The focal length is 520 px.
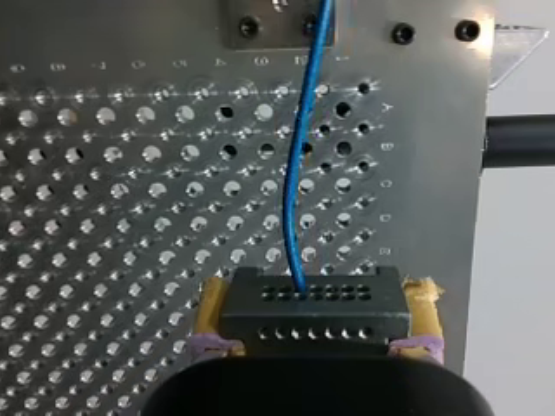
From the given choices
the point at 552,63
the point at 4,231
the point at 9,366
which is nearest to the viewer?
the point at 552,63

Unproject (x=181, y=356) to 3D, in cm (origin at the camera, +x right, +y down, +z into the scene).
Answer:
(-5.9, 9.1, 32.2)

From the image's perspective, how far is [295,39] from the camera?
0.25 m

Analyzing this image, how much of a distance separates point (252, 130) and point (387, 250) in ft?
0.33

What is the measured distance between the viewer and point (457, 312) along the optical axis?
296mm

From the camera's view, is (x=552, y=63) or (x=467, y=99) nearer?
(x=467, y=99)

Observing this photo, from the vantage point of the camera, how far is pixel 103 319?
31.7cm

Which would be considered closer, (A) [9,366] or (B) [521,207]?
(B) [521,207]

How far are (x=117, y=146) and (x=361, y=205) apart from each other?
5.21 inches

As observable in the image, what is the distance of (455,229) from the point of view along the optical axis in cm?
28.0

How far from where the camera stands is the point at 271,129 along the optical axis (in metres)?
0.27

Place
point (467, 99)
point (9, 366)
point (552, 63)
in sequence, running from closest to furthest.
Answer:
point (467, 99) < point (552, 63) < point (9, 366)

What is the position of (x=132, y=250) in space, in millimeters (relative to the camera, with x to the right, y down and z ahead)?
(-81, 24, 299)

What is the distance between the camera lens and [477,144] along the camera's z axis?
10.40 inches

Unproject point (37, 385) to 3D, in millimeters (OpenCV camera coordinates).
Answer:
(-150, 112, 336)

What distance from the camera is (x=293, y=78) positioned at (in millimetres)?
260

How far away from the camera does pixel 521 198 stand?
302 millimetres

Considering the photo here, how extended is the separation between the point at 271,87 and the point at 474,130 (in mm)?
105

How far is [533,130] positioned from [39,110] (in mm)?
266

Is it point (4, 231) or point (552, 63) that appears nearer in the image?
point (552, 63)

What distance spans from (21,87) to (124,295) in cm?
12.3

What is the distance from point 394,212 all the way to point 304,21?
0.11 meters

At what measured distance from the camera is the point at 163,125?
273 millimetres
